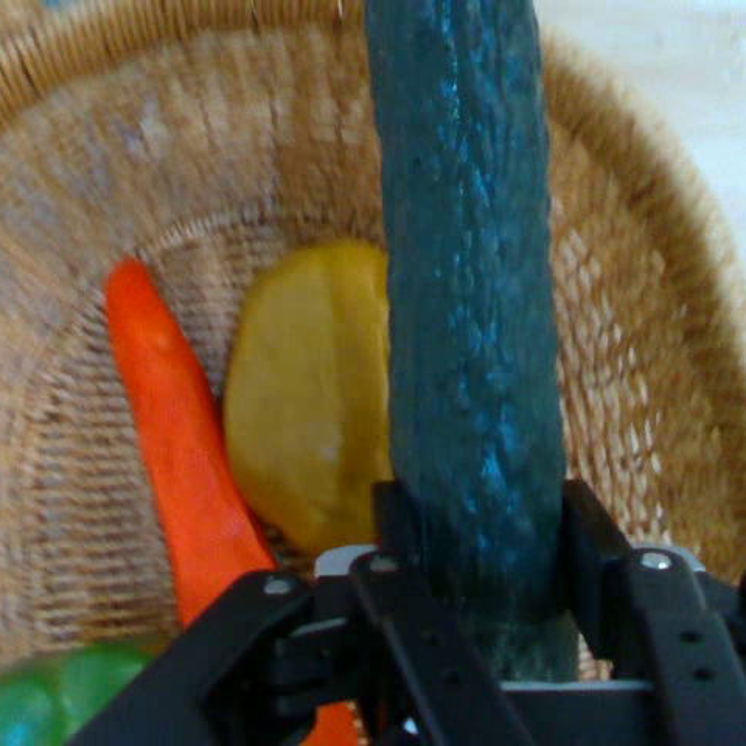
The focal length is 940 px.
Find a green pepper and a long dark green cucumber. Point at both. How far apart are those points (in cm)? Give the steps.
Green pepper: pixel (45, 698), depth ≈ 22.2 cm
Long dark green cucumber: pixel (471, 313), depth ≈ 16.3 cm
Gap in the image plane ≈ 12.5 cm
Depth gap = 22.2 − 16.3 = 5.9 cm
Distance = √(gap in the image plane² + depth gap²) = √(12.5² + 5.9²) = 13.8 cm
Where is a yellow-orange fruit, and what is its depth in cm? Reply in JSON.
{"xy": [300, 387], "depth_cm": 26.2}
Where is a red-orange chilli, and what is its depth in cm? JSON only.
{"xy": [182, 449], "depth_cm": 28.4}
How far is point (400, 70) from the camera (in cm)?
16.8
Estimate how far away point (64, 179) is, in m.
0.31
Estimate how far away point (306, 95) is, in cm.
30.6
